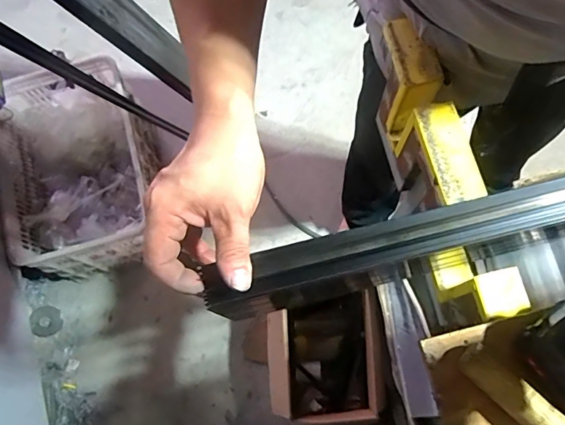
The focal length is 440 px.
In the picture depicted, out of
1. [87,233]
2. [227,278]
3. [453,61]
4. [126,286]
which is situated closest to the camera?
[227,278]

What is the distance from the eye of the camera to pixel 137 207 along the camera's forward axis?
134.0cm

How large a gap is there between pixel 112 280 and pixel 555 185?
4.230 ft

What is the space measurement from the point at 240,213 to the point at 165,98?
4.261 feet

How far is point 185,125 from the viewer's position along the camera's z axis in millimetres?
1505

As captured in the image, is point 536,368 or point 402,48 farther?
point 402,48

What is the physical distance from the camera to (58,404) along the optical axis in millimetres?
1257

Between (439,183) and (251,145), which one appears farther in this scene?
(439,183)

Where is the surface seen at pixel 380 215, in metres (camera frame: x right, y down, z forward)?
(0.281, 0.011, 1.233)

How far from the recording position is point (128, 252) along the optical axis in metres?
1.237

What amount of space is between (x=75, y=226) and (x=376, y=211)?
33.06 inches

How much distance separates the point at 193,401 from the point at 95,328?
1.232 ft

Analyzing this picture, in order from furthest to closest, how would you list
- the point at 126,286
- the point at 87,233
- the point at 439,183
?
1. the point at 126,286
2. the point at 87,233
3. the point at 439,183

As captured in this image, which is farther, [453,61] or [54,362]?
[54,362]

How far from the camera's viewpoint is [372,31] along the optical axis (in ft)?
1.895

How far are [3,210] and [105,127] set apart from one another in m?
0.402

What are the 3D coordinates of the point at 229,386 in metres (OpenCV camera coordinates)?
(-0.154, 0.511, 1.251)

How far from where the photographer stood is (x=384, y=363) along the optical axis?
3.441ft

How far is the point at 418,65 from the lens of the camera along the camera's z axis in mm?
473

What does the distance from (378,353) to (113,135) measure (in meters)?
1.040

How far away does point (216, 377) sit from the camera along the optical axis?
1.264 m

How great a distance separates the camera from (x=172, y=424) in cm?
125.4

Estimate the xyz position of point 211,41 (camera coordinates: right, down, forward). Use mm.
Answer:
(-53, -126, 346)
